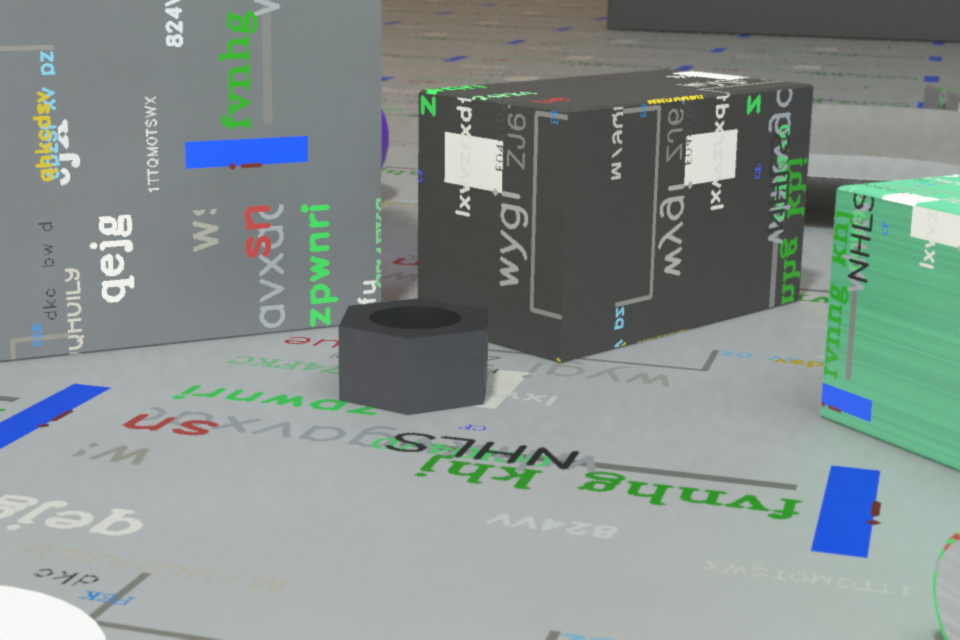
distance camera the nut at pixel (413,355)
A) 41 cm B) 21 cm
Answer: A)
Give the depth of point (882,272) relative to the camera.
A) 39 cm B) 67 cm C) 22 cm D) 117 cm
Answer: A)
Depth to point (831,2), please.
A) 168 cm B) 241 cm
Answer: A)
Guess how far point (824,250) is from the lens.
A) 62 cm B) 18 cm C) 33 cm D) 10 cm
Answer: A)
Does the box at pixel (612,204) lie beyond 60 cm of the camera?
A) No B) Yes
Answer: A)
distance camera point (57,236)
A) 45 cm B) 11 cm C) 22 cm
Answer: A)
